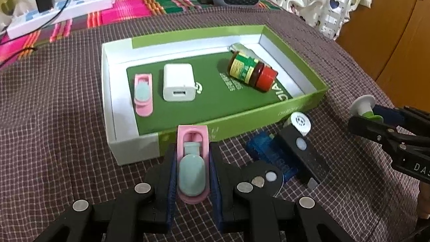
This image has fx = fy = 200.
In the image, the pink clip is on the left.
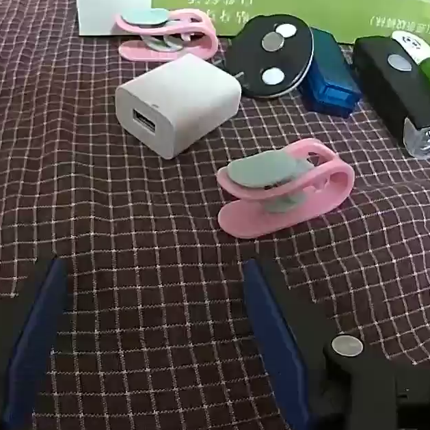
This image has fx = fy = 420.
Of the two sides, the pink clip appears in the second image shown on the right.
